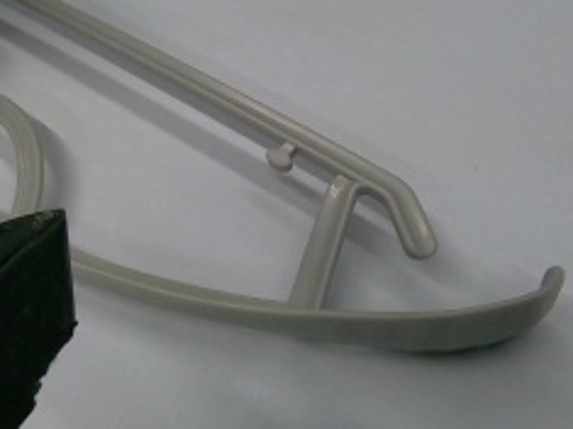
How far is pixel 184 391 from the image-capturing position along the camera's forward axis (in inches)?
6.21

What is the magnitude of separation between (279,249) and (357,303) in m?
0.033

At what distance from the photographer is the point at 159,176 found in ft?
0.689

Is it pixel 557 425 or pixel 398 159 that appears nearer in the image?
pixel 557 425

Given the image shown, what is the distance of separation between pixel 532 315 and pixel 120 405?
0.409 feet

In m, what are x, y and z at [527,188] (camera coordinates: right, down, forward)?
(0.090, -0.010, 0.200)

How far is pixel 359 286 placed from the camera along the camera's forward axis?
6.97 inches

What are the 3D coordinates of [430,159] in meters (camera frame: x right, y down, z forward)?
(0.057, -0.022, 0.210)

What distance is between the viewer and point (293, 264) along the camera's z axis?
0.183 metres

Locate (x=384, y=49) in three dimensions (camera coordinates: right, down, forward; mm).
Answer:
(47, -80, 256)

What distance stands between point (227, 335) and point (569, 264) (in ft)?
0.377

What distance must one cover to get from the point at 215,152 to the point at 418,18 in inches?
5.32

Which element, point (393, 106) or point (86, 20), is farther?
point (86, 20)

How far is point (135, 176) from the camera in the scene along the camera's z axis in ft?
0.690

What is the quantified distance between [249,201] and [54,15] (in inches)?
6.83

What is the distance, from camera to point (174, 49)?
0.263 meters

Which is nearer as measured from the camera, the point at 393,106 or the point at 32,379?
the point at 32,379

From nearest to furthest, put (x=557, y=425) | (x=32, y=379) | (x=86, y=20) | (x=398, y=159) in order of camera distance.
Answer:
(x=32, y=379) → (x=557, y=425) → (x=398, y=159) → (x=86, y=20)

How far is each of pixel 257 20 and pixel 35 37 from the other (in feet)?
0.389

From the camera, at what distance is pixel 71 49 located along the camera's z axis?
0.266 metres

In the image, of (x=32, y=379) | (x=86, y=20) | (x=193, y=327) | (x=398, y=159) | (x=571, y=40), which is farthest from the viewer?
(x=86, y=20)

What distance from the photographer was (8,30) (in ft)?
0.918

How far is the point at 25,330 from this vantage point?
71 millimetres
